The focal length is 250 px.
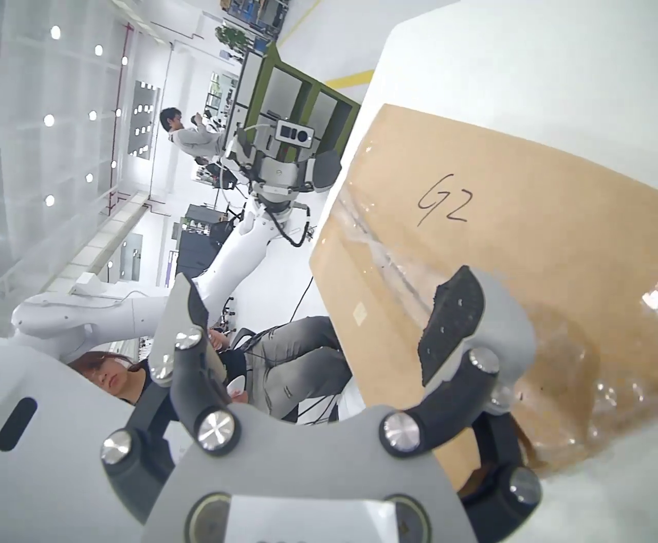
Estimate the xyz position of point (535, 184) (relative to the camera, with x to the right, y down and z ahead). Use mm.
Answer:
(121, -45, 130)

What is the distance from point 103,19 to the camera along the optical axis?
4.27m

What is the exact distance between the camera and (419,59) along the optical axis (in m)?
0.46

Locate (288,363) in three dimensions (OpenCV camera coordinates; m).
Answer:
(-0.143, 0.425, 1.047)

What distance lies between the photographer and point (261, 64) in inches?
55.63

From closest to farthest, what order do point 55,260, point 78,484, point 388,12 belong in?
point 78,484
point 388,12
point 55,260

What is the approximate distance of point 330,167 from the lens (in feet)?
1.15

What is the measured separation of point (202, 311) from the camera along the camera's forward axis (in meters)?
0.10

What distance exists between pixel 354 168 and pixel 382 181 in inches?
2.42

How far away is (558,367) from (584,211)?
7.7 centimetres

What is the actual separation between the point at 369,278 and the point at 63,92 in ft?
22.08

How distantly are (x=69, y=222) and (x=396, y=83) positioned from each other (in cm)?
691.9

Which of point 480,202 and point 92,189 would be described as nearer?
point 480,202

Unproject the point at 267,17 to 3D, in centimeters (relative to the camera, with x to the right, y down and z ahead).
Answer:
(-105.4, -489.7, 451.4)

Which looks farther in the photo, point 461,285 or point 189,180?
point 189,180

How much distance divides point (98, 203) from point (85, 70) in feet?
9.04

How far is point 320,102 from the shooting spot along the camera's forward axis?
1.70m

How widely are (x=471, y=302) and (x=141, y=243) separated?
7.08 metres

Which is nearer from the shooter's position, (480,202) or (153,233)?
(480,202)

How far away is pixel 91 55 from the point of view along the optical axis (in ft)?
14.05

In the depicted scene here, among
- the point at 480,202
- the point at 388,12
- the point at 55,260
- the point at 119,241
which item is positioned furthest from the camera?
the point at 119,241

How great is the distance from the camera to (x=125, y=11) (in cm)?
445.0

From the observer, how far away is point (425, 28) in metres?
0.46
